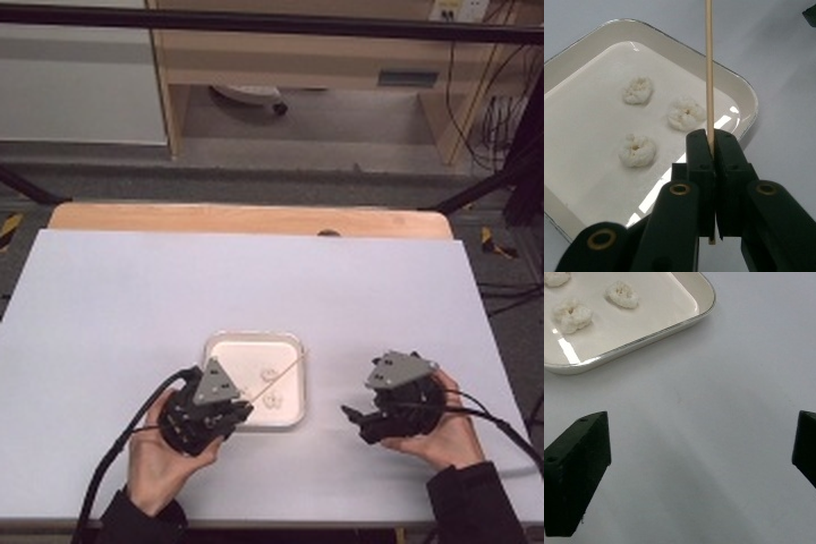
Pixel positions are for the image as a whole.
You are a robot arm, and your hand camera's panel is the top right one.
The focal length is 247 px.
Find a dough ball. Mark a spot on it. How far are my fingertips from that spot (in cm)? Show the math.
Where the fingertips would meet: at (704, 152), depth: about 11.4 cm
Dough ball: at (637, 151), depth: about 15.7 cm
Ahead = object depth - fingertip depth = 15.7 - 11.4 = 4.3 cm
Right of the fingertips: about -3.9 cm
Down from the fingertips: about 0.2 cm
Distance = sqrt(ahead^2 + right^2 + down^2) = sqrt(4.3^2 + (-3.9)^2 + 0.2^2) = 5.8 cm
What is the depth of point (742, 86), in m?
0.18
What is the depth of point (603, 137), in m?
0.17
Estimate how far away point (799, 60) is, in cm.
21.5
